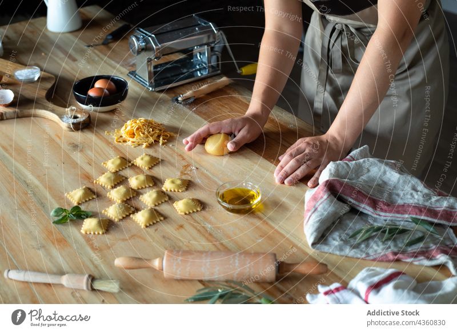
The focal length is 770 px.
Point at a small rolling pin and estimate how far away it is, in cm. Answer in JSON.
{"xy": [220, 266], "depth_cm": 133.9}
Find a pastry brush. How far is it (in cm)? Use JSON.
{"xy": [64, 280], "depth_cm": 133.7}
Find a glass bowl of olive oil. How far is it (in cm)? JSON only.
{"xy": [239, 196], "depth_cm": 152.4}
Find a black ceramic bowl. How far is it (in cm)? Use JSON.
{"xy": [99, 100], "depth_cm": 181.0}
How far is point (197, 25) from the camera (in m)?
1.939
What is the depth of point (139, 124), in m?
1.718
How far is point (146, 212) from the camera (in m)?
1.480
